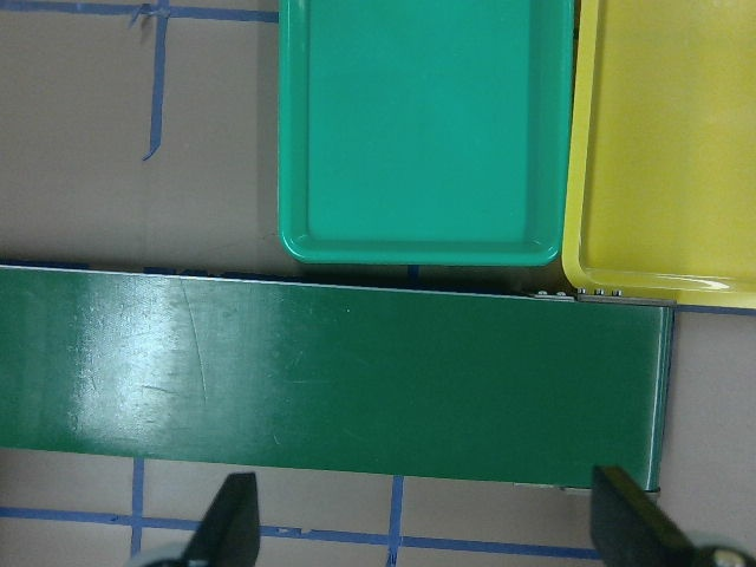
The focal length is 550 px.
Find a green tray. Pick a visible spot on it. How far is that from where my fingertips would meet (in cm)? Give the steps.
Where the fingertips would meet: pixel (420, 481), depth ≈ 16.0 cm
Green tray: pixel (423, 117), depth ≈ 49.7 cm
Forward = object depth - fingertip depth = 49.7 - 16.0 = 33.7 cm
Right of the fingertips ≈ 2.7 cm
Down from the fingertips ≈ -20.8 cm
Straight-line distance = √(forward² + right² + down²) = √(33.7² + 2.7² + (-20.8)²) = 39.7 cm
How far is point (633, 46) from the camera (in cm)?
48.9
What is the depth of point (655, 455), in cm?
44.4
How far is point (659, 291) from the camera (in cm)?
47.3
